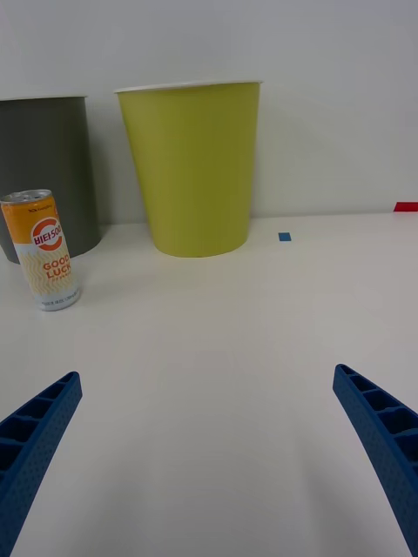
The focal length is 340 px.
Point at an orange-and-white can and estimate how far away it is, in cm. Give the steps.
Position in the image: (34, 224)
Edge pixels: (23, 191), (62, 308)
Apparent size = sqrt((62 - 23)^2 + (308 - 191)^2) = 123 px
Physical size: about 14.0 cm
Depth = focal length * physical size / apparent size = 340 * 14.0 / 123 = 38.7 cm
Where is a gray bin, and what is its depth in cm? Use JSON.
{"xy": [52, 144], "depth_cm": 46.9}
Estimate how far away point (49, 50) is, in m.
0.54
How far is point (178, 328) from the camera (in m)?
0.36
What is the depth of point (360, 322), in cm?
35.3
